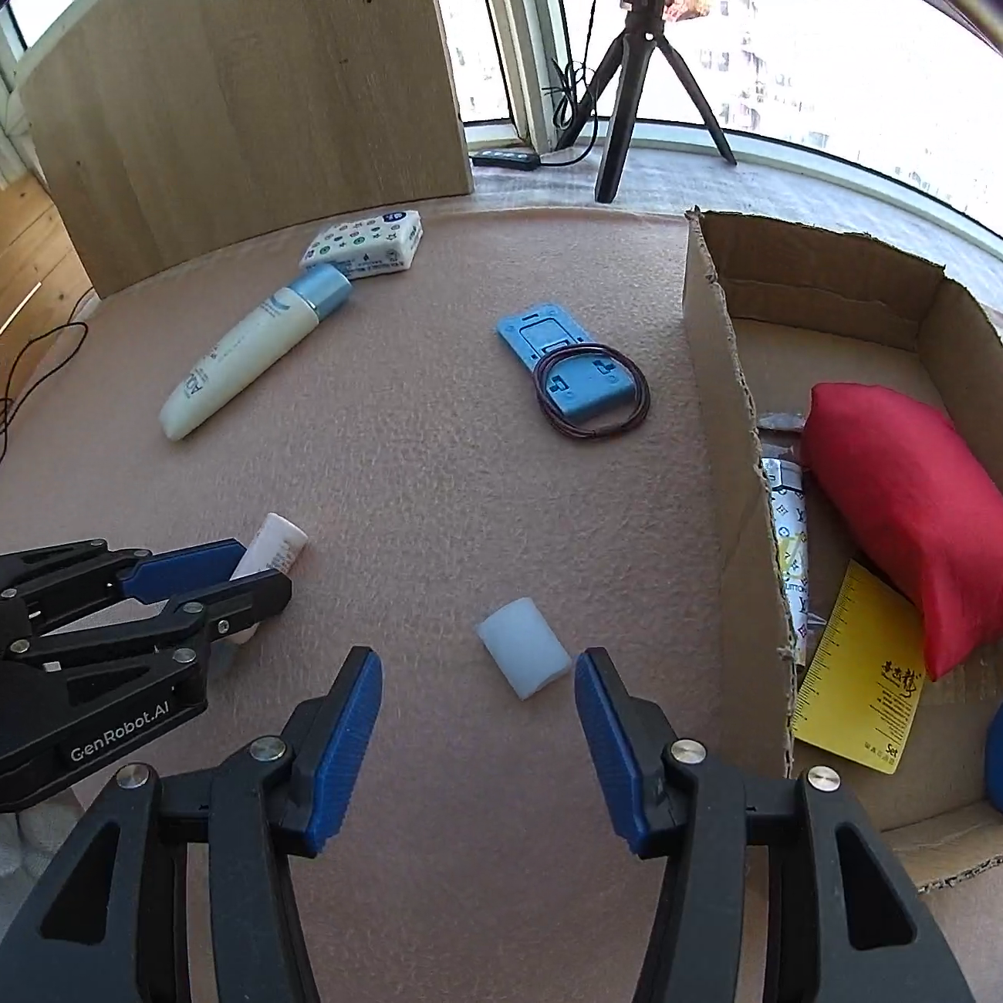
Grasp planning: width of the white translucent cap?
0.8 inches
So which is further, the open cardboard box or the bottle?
the bottle
